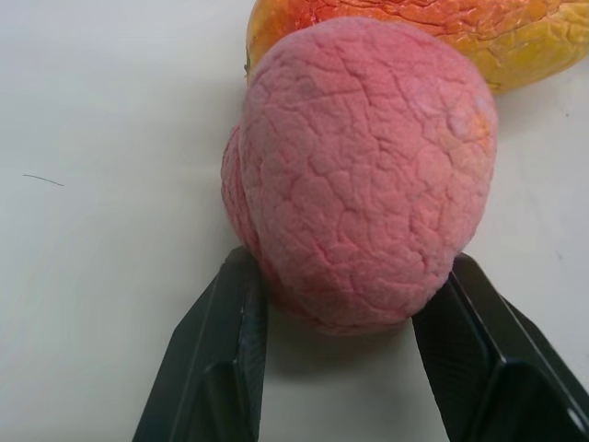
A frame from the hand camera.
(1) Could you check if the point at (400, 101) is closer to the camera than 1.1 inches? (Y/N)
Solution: N
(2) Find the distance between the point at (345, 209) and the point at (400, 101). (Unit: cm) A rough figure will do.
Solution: Roughly 2 centimetres
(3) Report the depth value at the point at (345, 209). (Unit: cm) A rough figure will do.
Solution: Roughly 6 centimetres
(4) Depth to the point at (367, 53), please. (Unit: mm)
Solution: Roughly 65 millimetres
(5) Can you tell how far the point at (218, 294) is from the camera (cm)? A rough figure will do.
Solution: Roughly 7 centimetres
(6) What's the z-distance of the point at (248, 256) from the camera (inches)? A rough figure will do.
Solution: Roughly 3 inches
